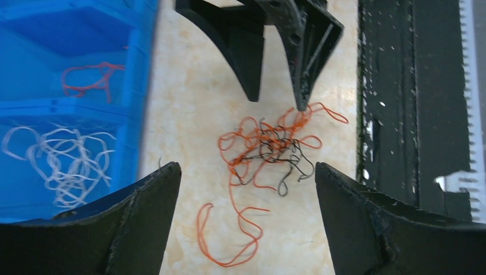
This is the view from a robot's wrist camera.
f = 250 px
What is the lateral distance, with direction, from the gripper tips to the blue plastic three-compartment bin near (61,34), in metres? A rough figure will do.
About 0.31 m left, I think.
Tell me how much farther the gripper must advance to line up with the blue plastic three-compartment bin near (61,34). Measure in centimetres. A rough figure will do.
31 cm forward.
